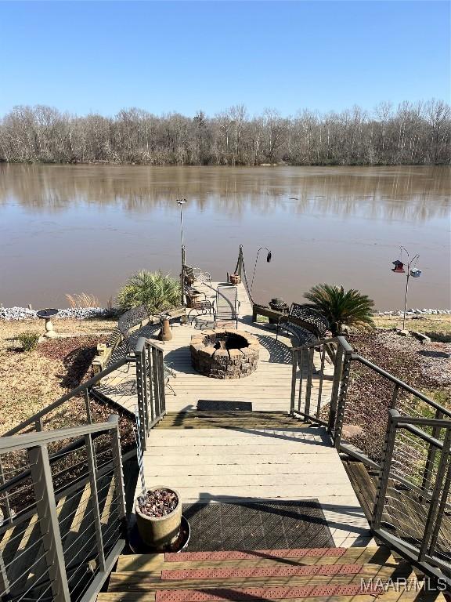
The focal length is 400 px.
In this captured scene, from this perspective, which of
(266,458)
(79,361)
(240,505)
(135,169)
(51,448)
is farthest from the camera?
(135,169)

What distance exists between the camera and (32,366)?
872 cm

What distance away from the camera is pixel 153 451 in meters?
4.13

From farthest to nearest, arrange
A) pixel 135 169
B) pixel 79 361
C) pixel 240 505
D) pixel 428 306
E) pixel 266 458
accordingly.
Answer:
pixel 135 169, pixel 428 306, pixel 79 361, pixel 266 458, pixel 240 505

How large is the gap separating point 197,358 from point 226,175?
5144cm

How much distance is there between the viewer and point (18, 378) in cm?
814

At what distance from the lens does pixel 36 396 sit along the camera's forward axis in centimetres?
748

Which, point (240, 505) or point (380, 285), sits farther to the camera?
point (380, 285)

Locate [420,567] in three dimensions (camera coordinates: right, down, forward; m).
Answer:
(1.32, 1.81, 2.71)

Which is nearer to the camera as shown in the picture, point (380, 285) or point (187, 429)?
point (187, 429)

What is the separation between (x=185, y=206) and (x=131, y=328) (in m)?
25.2

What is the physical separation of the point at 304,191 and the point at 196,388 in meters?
37.9

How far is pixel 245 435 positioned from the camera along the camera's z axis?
446 cm

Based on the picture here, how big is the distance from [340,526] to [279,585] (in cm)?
92

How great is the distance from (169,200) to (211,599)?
3539 cm

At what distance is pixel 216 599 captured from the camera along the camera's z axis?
2396 millimetres

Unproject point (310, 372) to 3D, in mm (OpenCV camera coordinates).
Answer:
(1029, 868, 4848)

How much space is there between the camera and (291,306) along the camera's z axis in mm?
9570

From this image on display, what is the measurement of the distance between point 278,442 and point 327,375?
3582mm

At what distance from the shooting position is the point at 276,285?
17094 mm

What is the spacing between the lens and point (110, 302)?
1432 cm

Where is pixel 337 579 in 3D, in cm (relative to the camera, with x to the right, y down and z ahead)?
(71, 175, 252)

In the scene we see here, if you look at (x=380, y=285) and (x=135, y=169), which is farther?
(x=135, y=169)
